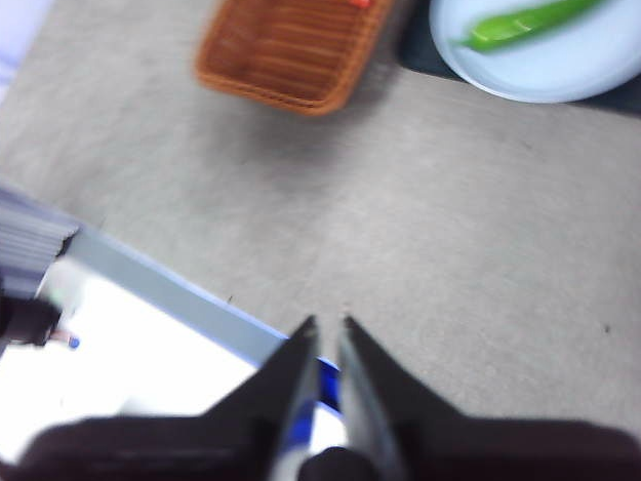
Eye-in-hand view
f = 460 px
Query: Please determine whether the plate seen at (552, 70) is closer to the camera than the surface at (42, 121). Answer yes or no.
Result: Yes.
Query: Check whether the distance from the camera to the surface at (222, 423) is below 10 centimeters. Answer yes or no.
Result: Yes.
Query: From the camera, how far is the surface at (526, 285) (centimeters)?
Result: It's about 38.5 centimeters away.
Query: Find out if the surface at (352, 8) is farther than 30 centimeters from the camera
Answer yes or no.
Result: Yes.
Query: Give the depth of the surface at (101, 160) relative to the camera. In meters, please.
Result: It's about 0.622 meters away.
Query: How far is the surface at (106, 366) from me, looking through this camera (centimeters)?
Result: Close to 53.2 centimeters.
